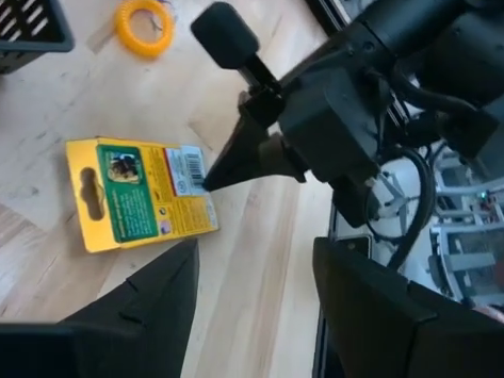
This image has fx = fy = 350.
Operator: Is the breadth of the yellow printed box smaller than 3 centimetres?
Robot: No.
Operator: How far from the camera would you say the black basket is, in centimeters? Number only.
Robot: 18.4
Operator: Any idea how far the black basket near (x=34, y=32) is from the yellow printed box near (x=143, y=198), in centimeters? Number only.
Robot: 11.4
